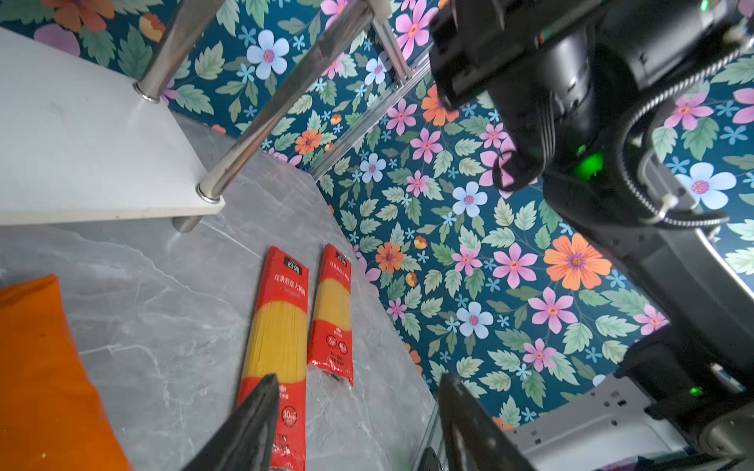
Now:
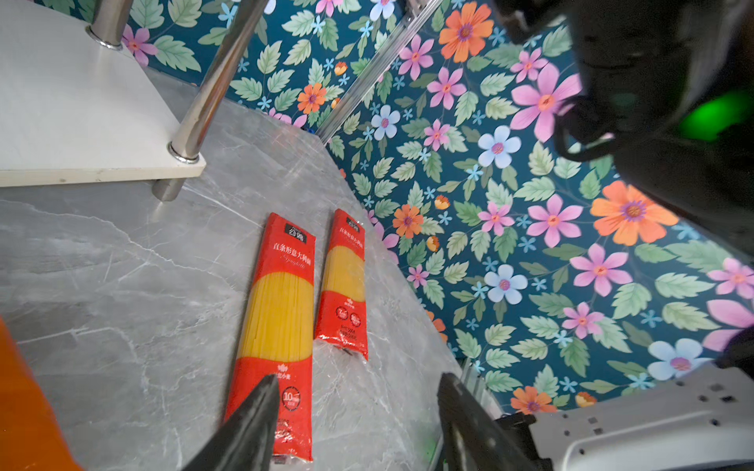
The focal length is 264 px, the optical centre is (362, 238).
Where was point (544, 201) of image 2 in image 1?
[507, 248]
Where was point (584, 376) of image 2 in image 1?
[542, 407]
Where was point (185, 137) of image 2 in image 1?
[214, 182]
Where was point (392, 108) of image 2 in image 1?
[379, 157]
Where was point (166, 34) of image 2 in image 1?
[189, 83]
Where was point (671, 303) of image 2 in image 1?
[608, 342]
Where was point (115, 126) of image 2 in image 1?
[157, 171]
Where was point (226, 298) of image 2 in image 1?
[232, 322]
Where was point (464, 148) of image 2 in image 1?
[441, 197]
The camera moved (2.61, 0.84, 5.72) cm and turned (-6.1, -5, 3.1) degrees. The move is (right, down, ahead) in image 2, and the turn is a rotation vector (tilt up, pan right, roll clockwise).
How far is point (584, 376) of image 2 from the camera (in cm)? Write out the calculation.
Match in image 1: (542, 407)
Lens distortion: small, but non-square pixels can throw off triangulation
Depth ≈ 55.0 cm
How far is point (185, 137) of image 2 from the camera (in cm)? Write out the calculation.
Match in image 1: (214, 182)
Lens distortion: small
Corrected for the turn = (214, 182) rotated by (6.1, 5, -3.1) degrees = (236, 162)
Disparity in x = 236 - 185 = 51 px
Pixels from centre = 236 - 362 = -126 px
Depth = (focal length · move right - pixels from centre · move ahead) / disparity = (264 · 2.61 - (-126) · 5.72) / 51 = (689.04 - (-720.72)) / 51 = 1409.76 / 51 = 27.6 cm
